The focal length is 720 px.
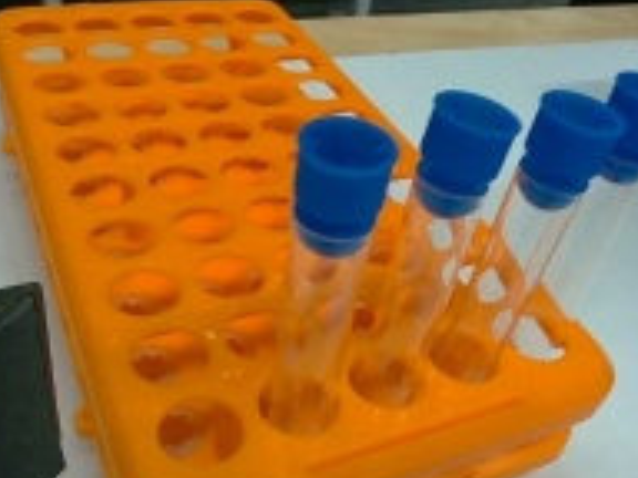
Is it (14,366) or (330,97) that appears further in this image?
(330,97)

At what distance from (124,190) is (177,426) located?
0.09 m

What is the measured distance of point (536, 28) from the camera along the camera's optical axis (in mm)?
551

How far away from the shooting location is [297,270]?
0.420 feet

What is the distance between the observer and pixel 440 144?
12.8cm

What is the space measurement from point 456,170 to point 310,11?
2.04 m

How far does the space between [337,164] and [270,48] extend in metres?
0.20

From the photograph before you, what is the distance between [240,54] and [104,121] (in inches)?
2.86

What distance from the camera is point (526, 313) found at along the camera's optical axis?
7.09 inches

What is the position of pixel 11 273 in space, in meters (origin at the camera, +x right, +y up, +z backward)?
(-0.105, -0.012, -0.249)

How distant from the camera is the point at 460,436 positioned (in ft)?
0.53

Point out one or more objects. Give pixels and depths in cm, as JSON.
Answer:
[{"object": "orange rack", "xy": [184, 200], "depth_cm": 21.2}]

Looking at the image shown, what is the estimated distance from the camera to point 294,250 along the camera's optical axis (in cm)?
12.6

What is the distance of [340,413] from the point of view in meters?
0.16

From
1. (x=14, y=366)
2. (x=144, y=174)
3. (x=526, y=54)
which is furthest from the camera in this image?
(x=526, y=54)

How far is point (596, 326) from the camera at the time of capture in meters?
0.27

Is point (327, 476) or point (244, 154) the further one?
point (244, 154)

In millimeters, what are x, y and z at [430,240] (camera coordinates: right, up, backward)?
(22, 0, -139)
